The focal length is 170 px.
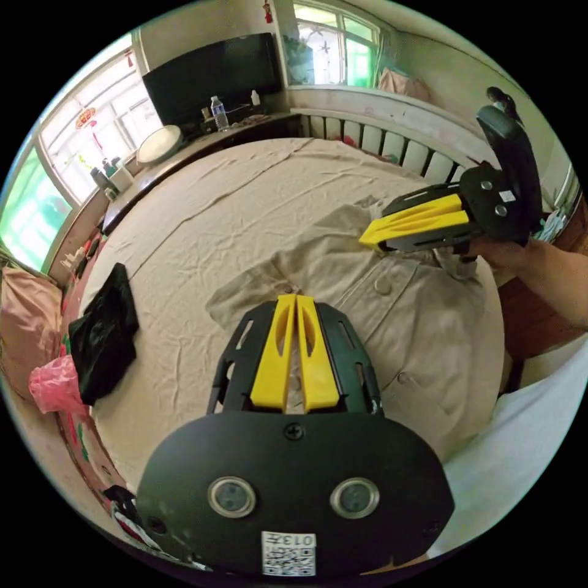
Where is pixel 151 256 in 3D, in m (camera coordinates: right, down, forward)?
(-0.415, -0.121, 0.378)

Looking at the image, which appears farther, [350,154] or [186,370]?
[350,154]

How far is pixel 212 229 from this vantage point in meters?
0.38

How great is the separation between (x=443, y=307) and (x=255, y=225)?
15.93 inches

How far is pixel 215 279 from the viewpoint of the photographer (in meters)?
0.32

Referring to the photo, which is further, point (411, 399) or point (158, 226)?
point (158, 226)

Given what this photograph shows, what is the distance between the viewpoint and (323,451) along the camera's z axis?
1.60 inches

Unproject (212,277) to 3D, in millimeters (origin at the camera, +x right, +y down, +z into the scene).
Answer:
(-170, -43, 323)

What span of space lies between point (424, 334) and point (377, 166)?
53.6cm

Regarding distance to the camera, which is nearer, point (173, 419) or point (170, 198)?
point (173, 419)

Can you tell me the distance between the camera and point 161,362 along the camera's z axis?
10.33 inches

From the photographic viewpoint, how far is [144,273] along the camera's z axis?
0.36 m

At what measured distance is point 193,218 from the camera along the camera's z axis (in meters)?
0.41

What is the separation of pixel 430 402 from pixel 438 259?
0.24 meters

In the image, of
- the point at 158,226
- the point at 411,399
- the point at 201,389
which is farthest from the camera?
the point at 158,226

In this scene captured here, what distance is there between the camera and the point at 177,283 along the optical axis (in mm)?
329

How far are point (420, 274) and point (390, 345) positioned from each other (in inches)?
5.26

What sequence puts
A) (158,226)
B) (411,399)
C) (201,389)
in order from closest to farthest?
(411,399)
(201,389)
(158,226)

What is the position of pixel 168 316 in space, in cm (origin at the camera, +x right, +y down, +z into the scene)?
(-26.8, 3.9, 30.0)

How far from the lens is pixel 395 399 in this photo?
184 millimetres

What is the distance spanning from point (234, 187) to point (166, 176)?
58.2 cm

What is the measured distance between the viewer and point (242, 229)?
0.36 m

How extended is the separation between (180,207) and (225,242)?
0.980 ft
